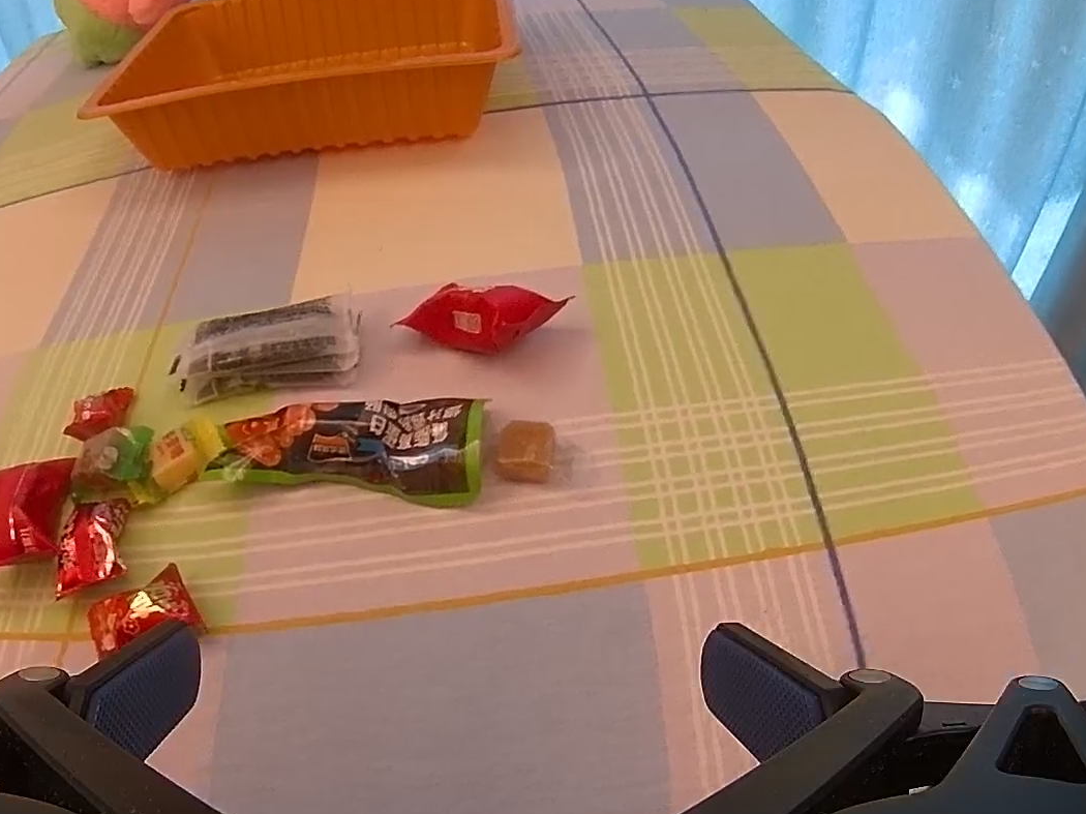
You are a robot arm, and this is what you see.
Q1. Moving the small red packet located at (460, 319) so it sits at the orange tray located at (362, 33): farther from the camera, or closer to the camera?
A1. farther

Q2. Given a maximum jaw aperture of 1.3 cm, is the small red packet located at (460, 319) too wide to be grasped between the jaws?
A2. yes

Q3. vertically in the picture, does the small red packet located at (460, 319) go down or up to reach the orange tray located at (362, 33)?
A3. up

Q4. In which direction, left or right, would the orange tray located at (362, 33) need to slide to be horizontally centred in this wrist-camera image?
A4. right

